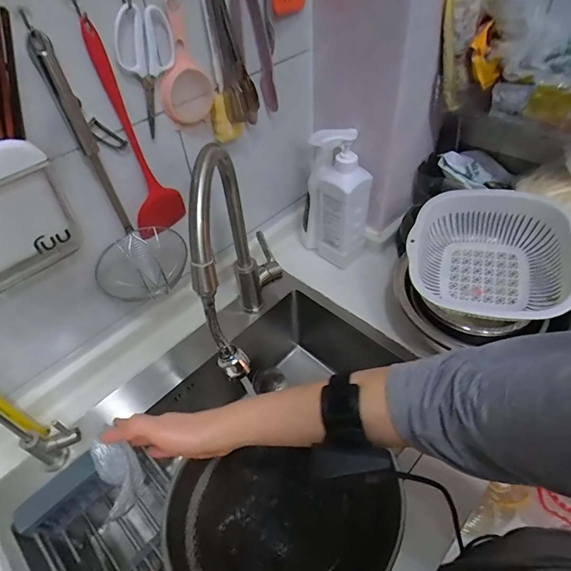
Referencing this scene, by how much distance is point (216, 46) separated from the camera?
1.855 ft

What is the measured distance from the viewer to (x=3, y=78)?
0.36m

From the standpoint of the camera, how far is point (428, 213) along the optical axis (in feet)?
2.44

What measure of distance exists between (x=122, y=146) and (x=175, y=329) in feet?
1.16

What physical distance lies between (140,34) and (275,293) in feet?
1.67

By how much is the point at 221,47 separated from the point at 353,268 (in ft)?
1.61

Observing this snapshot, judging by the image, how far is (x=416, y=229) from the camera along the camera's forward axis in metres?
0.71

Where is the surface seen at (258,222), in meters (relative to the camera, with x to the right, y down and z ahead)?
(-0.058, -0.136, 0.860)

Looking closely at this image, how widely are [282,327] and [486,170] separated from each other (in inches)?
21.85

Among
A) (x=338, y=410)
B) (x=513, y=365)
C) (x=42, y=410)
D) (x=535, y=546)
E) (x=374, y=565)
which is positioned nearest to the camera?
(x=513, y=365)

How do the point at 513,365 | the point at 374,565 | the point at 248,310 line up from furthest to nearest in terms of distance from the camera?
the point at 248,310 → the point at 374,565 → the point at 513,365

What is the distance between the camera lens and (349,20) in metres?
0.60

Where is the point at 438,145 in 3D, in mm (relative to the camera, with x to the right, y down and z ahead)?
(314, -287, 816)

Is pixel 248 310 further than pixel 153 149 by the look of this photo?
Yes

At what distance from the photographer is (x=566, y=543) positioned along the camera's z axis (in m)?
0.42

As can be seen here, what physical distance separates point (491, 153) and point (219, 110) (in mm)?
562

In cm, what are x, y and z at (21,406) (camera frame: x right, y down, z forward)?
(-42.4, 19.5, 63.9)

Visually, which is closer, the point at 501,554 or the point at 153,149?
the point at 501,554

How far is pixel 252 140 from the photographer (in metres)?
0.73

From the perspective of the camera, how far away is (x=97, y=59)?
18.72 inches

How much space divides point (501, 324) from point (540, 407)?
38.7cm

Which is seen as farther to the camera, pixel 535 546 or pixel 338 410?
pixel 535 546

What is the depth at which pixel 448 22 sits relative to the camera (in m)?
0.58
